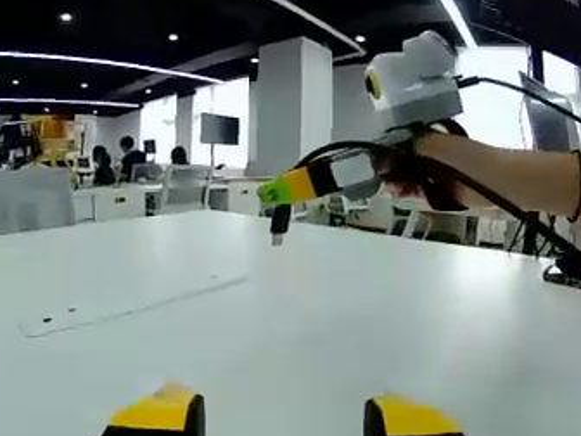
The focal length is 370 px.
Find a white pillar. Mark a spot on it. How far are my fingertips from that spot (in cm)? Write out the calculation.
Where the fingertips would meet: at (270, 363), depth ≈ 12.4 cm
White pillar: at (293, 116), depth ≈ 438.7 cm
Forward = object depth − fingertip depth = 438.7 − 12.4 = 426.3 cm
Right of the fingertips ≈ 19.8 cm
Down from the fingertips ≈ -135.3 cm
Total distance = √(forward² + right² + down²) = √(426.3² + 19.8² + (-135.3)²) = 447.7 cm
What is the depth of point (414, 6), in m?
3.43
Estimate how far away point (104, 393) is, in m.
0.22
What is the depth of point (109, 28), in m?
3.90
